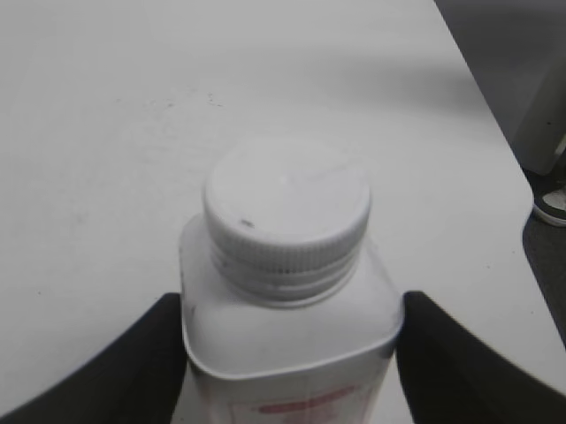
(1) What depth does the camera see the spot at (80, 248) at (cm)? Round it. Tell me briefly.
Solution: Roughly 24 cm from the viewpoint.
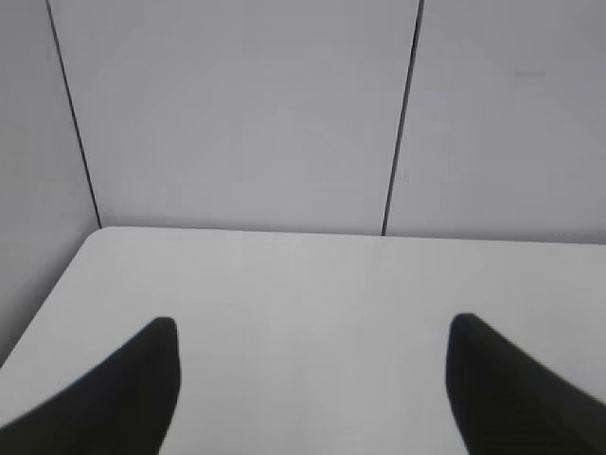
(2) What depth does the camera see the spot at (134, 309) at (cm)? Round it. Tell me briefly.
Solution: Roughly 54 cm from the viewpoint.
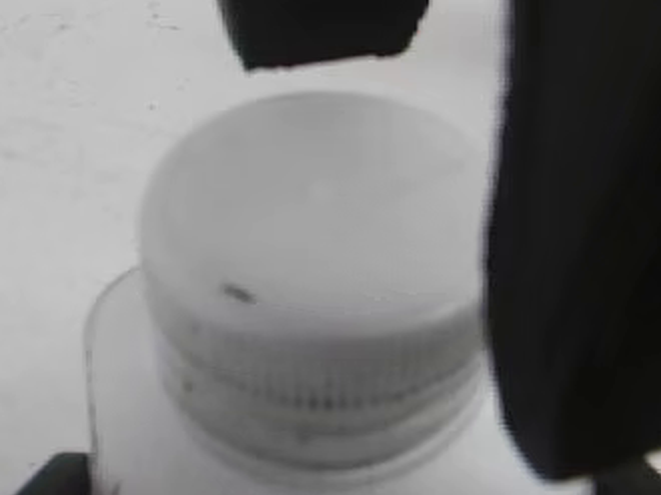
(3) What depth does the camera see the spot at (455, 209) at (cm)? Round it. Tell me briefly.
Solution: Roughly 10 cm from the viewpoint.
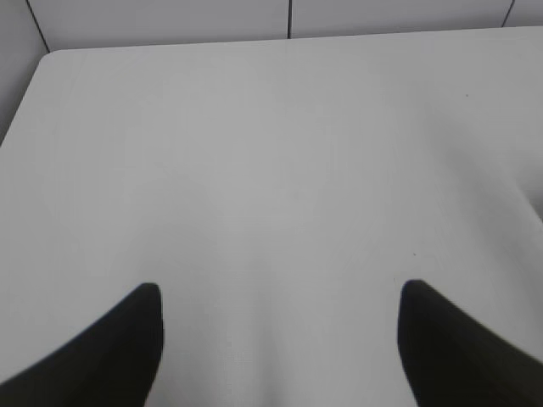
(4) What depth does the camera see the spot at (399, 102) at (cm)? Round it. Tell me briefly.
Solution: Roughly 57 cm from the viewpoint.
